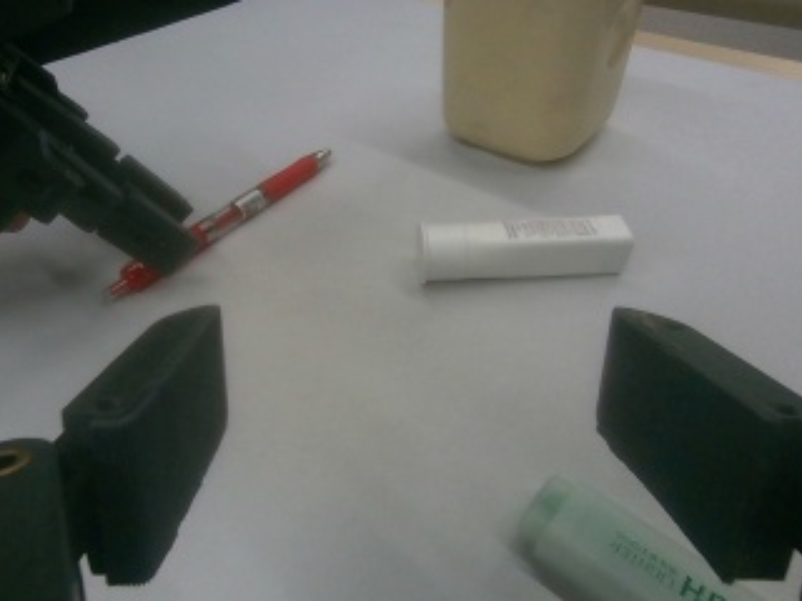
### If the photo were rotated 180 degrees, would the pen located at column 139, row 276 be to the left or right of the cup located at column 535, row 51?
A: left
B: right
B

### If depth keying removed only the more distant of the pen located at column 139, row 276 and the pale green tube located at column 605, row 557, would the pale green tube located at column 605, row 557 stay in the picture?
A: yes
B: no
A

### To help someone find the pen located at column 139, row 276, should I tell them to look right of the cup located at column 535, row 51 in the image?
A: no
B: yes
A

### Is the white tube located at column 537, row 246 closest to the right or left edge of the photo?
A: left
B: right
B

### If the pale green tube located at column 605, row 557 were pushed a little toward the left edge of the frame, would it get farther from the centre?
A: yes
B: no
B

